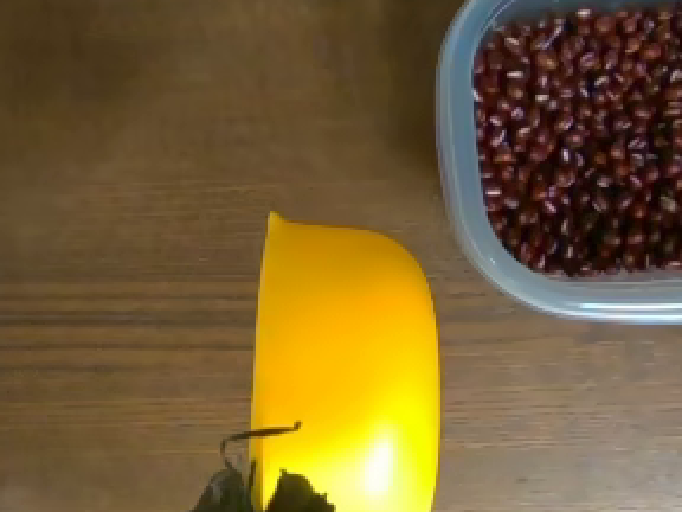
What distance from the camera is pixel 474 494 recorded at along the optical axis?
31.7 cm

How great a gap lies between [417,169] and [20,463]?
206 mm

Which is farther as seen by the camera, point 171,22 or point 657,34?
point 171,22

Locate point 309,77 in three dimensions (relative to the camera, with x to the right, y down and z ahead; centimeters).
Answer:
(-1.4, -7.4, 31.8)

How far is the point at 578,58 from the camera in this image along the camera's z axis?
0.27 metres

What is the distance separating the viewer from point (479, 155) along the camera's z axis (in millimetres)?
266

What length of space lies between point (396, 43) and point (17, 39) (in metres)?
0.16

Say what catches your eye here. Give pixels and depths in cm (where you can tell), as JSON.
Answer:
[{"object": "red-brown beans", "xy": [676, 124], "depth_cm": 27.6}, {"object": "bright yellow scoop", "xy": [344, 373]}]

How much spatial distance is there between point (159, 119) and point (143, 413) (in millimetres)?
123

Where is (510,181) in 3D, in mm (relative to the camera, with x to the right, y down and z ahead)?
(57, -26, 269)

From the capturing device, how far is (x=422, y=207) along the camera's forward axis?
318mm

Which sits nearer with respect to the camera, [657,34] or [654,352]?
[657,34]

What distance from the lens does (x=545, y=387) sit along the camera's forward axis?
318mm

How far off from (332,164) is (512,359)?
0.11m

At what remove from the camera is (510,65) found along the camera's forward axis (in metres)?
0.27

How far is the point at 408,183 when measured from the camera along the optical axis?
1.043ft

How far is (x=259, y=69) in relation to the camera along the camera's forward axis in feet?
1.04
